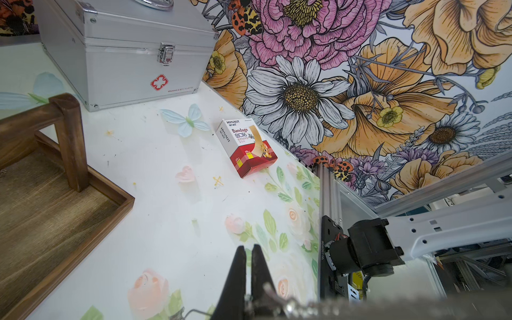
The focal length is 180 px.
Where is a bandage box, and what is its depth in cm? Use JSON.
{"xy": [251, 155], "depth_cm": 41.7}
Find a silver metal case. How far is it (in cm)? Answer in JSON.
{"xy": [130, 52], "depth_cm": 29.6}
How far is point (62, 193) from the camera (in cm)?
24.0
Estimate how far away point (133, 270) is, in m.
0.237
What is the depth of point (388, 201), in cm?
66.8
